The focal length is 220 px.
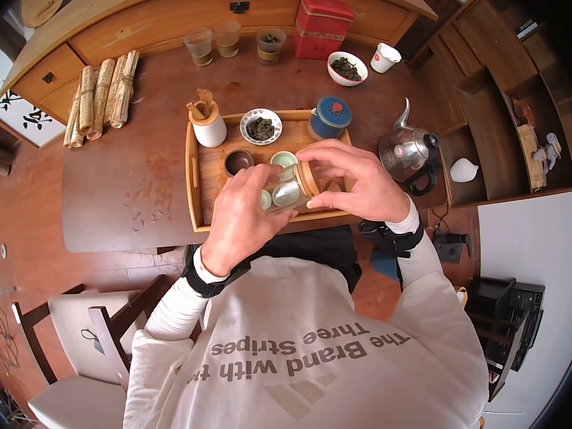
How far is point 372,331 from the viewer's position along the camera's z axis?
0.233m

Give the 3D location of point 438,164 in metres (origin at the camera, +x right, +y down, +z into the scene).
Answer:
(0.358, -0.115, 0.413)

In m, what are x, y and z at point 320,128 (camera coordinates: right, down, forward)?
(0.074, -0.177, 0.427)

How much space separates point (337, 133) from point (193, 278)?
0.379 m

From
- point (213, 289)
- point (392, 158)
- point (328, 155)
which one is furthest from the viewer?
point (392, 158)

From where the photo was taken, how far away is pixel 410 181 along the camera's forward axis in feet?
1.626

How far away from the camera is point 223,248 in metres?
0.255

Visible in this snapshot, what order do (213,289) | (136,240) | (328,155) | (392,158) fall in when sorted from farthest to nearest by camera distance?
(392,158)
(136,240)
(213,289)
(328,155)

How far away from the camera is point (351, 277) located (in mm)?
569

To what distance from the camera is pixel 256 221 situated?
0.870ft

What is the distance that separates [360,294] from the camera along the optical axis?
126.1cm

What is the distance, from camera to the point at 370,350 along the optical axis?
0.196 m

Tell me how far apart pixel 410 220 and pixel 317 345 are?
0.193 m

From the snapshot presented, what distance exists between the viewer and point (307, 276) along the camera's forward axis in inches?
16.43

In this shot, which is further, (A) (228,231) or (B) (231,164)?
(B) (231,164)

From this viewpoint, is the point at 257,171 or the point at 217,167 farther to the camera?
the point at 217,167

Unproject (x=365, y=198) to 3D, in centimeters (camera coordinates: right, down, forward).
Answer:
(9.3, -1.9, 24.6)

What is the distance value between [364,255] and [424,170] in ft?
2.696

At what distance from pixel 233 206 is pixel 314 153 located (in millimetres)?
113

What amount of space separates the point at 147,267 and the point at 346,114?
1192 millimetres

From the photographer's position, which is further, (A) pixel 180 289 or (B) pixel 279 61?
(B) pixel 279 61

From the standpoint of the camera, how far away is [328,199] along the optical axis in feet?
0.878

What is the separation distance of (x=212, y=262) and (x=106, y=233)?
40.3cm
